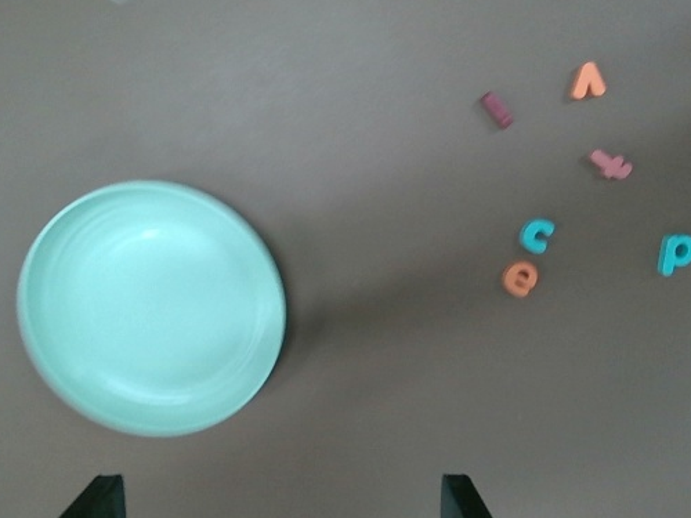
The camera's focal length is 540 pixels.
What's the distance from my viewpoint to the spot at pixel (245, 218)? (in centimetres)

I'd estimate 40.7 centimetres.

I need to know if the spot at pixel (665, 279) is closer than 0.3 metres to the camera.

no

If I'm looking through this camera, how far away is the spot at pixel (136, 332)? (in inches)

It's roughly 16.2 inches from the lens.

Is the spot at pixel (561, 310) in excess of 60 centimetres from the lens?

no

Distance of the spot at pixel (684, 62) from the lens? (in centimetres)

Somewhere near 41.0 centimetres.

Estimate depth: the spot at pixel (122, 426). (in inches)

Approximately 16.1 inches.

